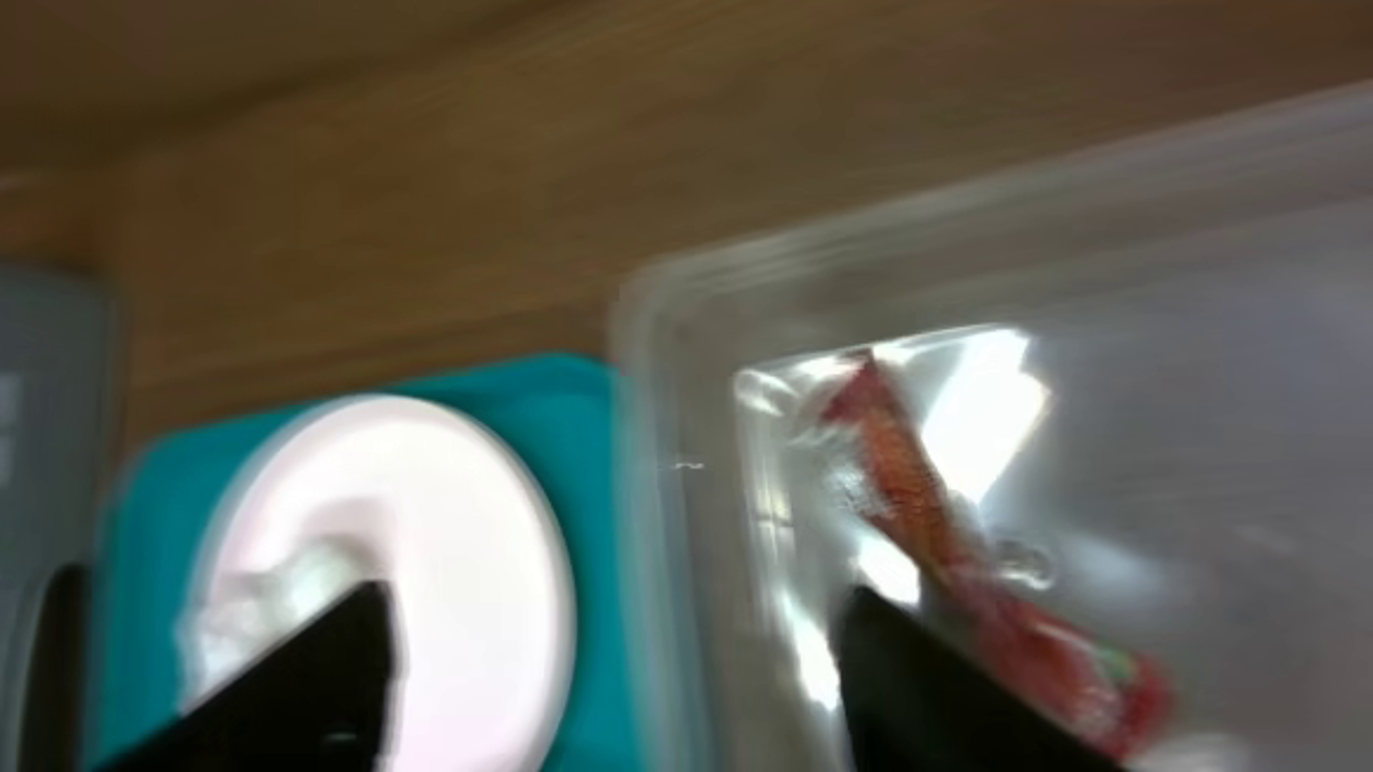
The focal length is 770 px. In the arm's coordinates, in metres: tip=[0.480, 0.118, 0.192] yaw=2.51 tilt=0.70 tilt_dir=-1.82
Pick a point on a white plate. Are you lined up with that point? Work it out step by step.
White plate: at (387, 478)
Going straight down, the gripper lands at: (779, 552)
Offset right in the picture ≈ -0.160 m
Offset up in the picture ≈ 0.028 m
Picture right, in the arm's axes = (cos(yaw), sin(yaw)) = (cos(2.51), sin(2.51)) = (-0.807, 0.590)
Picture up, in the arm's axes = (-sin(yaw), cos(yaw)) = (-0.590, -0.807)
Move = offset right * picture right + offset up * picture up = -0.160 * (-0.807, 0.590) + 0.028 * (-0.590, -0.807) = (0.113, -0.117) m
New position = tip + move = (0.480, 0.118) + (0.113, -0.117) = (0.593, 0.001) m
Distance to move = sqrt(0.113^2 + (-0.117)^2) = 0.163 m
Lined up (within 0.02 m)? 0.163 >= 0.02, so no
